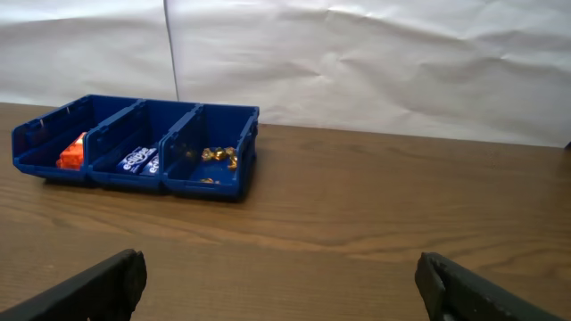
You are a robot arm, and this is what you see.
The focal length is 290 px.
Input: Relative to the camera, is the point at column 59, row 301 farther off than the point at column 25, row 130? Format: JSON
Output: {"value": false}
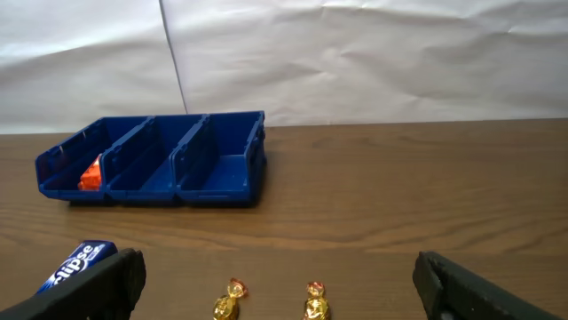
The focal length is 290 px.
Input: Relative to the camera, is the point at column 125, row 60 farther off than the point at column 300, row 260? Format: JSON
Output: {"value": true}
